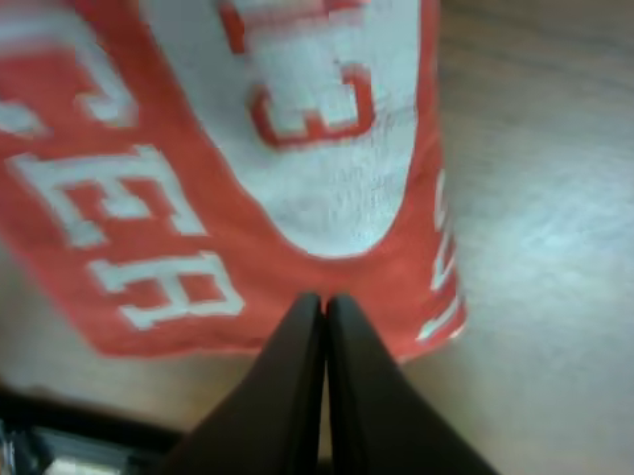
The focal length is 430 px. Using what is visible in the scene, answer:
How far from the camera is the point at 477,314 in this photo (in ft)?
0.655

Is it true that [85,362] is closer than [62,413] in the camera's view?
Yes

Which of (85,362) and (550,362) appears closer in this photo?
(550,362)

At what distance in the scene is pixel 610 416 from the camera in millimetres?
231

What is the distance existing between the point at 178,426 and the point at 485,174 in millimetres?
289

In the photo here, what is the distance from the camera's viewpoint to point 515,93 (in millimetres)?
136

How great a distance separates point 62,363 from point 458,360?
0.258 meters

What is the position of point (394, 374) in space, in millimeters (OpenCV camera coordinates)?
(12, 21, 65)

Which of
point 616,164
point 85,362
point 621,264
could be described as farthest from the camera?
point 85,362

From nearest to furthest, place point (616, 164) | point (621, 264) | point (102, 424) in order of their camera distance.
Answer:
point (616, 164)
point (621, 264)
point (102, 424)

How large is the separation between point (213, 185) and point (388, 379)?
4.30 inches

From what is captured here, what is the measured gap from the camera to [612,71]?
12.8 centimetres

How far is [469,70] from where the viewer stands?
0.442 feet

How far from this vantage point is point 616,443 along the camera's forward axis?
0.807ft

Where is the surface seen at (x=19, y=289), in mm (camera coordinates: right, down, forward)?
(-171, 30, 248)

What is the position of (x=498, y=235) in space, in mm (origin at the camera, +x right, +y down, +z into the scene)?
(73, -1, 171)

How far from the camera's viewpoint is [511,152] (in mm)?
149

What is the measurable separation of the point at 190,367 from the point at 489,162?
21.2 cm

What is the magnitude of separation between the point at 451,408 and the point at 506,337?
0.070m

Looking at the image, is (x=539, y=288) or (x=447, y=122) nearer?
(x=447, y=122)

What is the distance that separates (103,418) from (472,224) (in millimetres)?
319

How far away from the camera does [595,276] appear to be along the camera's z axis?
17.5 centimetres

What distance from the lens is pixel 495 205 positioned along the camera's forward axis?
0.533ft
